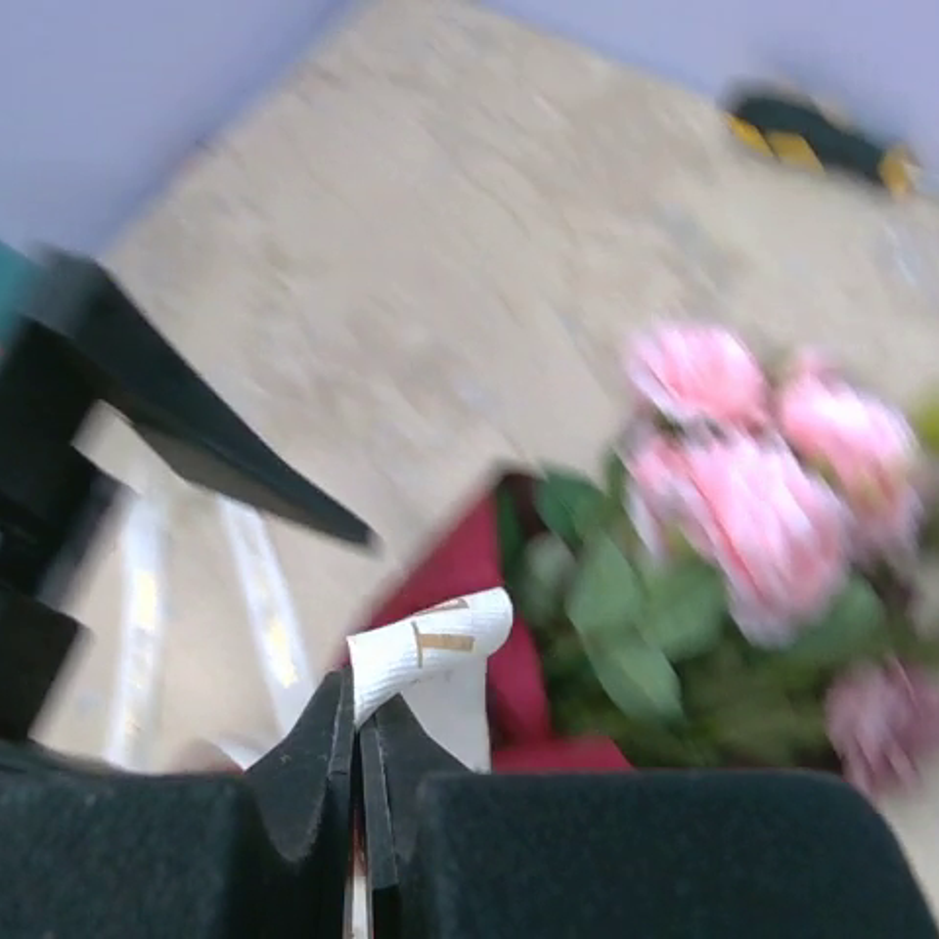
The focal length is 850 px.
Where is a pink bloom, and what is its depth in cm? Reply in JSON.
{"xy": [693, 370], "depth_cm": 35.7}
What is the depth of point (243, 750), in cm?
45.3
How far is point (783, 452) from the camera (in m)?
0.310
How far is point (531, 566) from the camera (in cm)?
36.6
